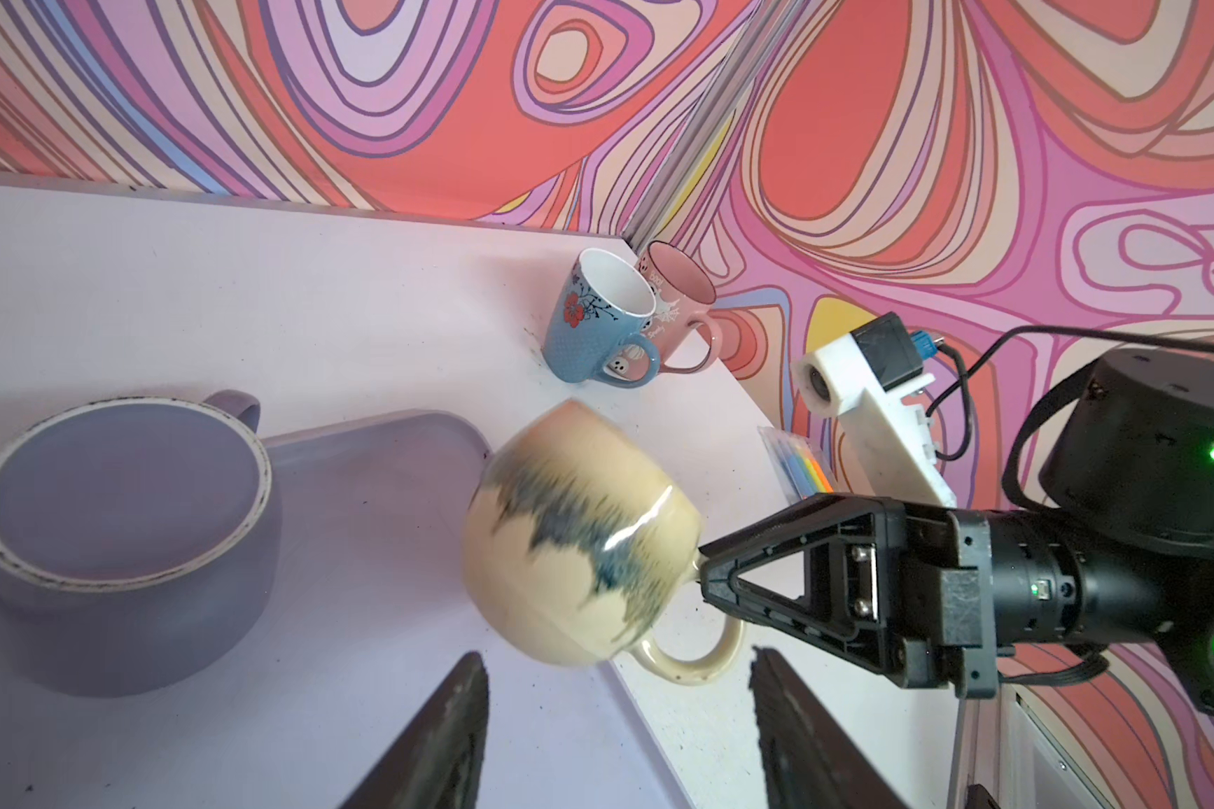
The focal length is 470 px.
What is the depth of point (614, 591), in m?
0.16
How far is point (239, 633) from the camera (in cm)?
21.6
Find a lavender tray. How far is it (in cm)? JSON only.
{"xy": [236, 754], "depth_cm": 20.0}
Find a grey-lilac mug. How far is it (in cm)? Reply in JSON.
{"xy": [124, 509], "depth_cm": 16.1}
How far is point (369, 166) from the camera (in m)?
0.46
